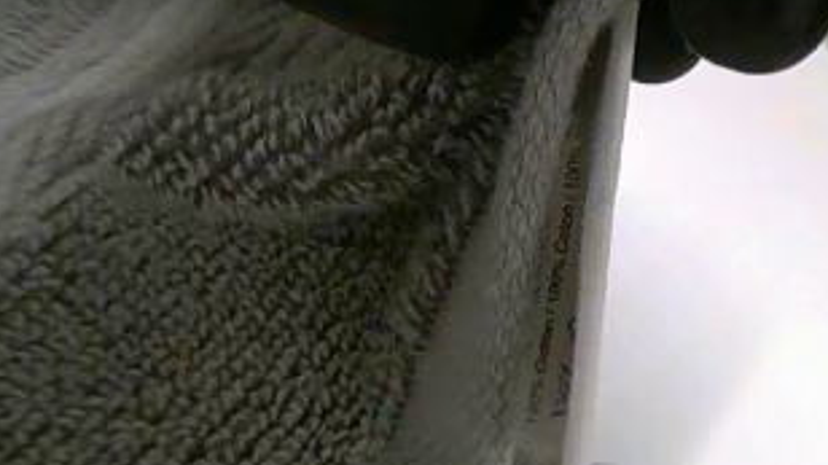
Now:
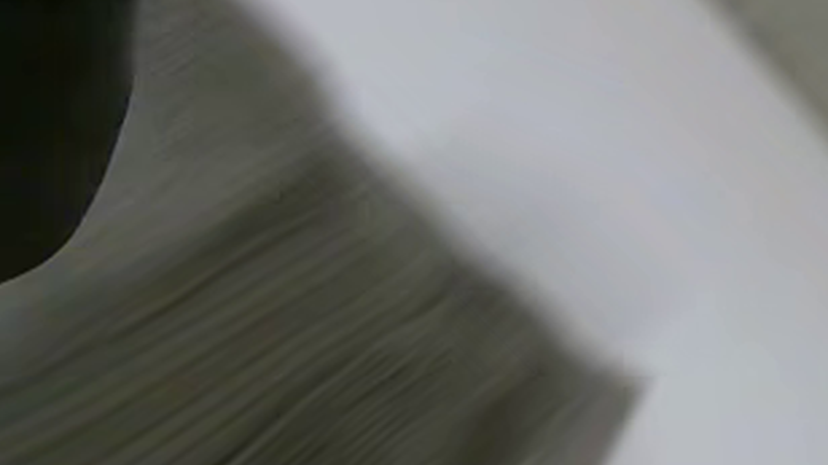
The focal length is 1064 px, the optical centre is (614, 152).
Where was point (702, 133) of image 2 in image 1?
[778, 123]
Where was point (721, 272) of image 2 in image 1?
[798, 268]
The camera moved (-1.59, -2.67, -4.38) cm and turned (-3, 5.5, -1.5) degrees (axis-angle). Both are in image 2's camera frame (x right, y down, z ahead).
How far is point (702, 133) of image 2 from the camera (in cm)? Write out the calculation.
Same point in image 1: (778, 123)
Lens distortion: small
With the camera's turn undone = (778, 123) rotated by (3, -5.5, 1.5) degrees = (676, 71)
Disparity in y = 71 - 133 = -62 px
Pixels from centre = 71 - 152 = -81 px
Depth = (focal length · move down - pixels from centre · move ahead) / disparity = (1064 · (-2.67) - (-81) · (-4.38)) / (-62) = (-2840.88 - 354.78) / (-62) = -3195.66 / (-62) = 51.5 cm
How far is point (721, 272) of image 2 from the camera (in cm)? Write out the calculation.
Same point in image 1: (798, 268)
Lens distortion: small
With the camera's turn undone = (798, 268) rotated by (3, -5.5, 1.5) degrees = (691, 214)
Disparity in y = 214 - 272 = -58 px
Pixels from centre = 214 - 152 = 62 px
Depth = (focal length · move down - pixels from centre · move ahead) / disparity = (1064 · (-2.67) - 62 · (-4.38)) / (-58) = (-2840.88 - (-271.56)) / (-58) = -2569.32 / (-58) = 44.3 cm
